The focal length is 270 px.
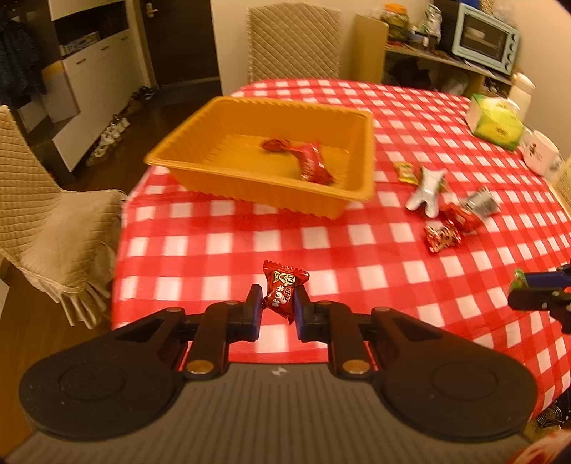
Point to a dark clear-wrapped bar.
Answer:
(481, 202)

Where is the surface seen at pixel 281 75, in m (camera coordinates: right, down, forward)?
(0.012, -0.700, 1.102)

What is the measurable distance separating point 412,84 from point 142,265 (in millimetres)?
1467

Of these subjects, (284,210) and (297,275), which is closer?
(297,275)

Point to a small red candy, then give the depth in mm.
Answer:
[282, 290], 138 mm

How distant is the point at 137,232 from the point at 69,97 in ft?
6.656

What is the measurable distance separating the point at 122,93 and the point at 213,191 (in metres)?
2.635

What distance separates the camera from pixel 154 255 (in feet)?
0.955

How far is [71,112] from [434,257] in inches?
92.82

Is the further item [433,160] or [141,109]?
[141,109]

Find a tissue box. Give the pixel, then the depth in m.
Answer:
[494,120], 0.417 m

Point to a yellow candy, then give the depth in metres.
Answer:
[403,171], 0.363 metres

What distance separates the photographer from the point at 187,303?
0.253m

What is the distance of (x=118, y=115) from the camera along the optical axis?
2059mm

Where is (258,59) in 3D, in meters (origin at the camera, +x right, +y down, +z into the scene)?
(-0.093, -0.749, 1.037)

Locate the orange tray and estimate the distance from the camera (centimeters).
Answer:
(360, 195), 24.7 centimeters

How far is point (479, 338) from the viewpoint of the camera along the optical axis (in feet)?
0.660

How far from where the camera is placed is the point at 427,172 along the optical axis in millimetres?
338

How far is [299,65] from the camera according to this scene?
3.527ft

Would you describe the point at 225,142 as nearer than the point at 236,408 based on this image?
No

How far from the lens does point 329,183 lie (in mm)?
356

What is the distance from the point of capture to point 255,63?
1046mm

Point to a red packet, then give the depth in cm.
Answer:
(460, 218), 28.7 cm
